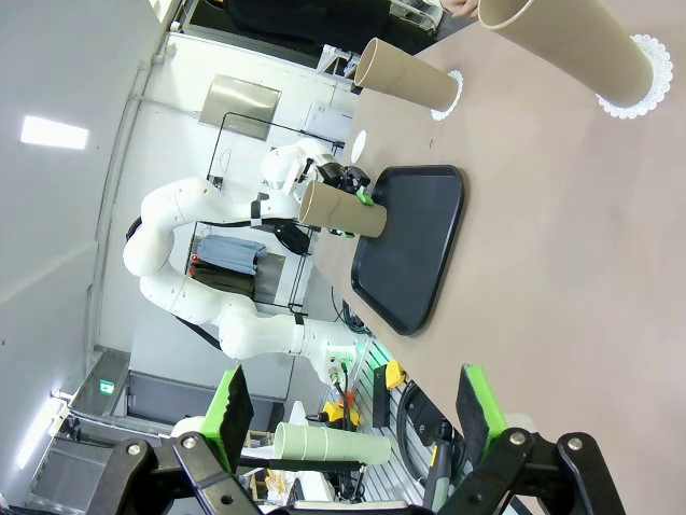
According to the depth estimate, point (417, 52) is 2.3 metres from the camera.
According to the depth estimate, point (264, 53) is 4.1 metres from the camera.
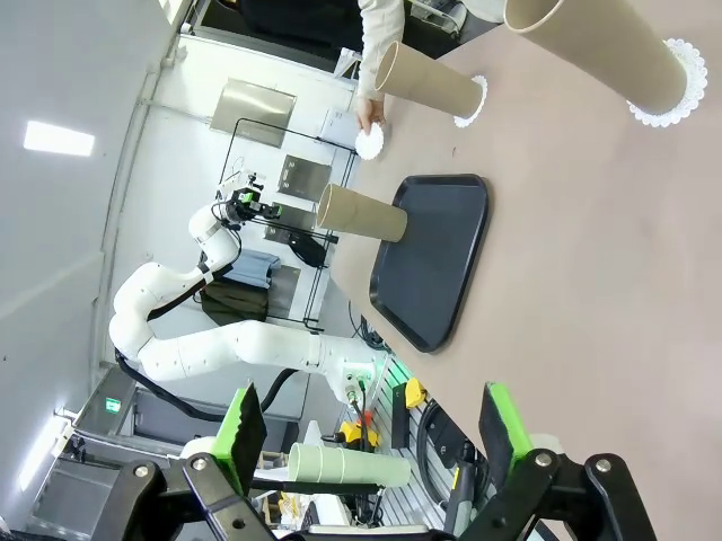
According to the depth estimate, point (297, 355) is 1.0 metres from the camera.
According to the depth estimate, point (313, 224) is 4.5 metres from the camera.
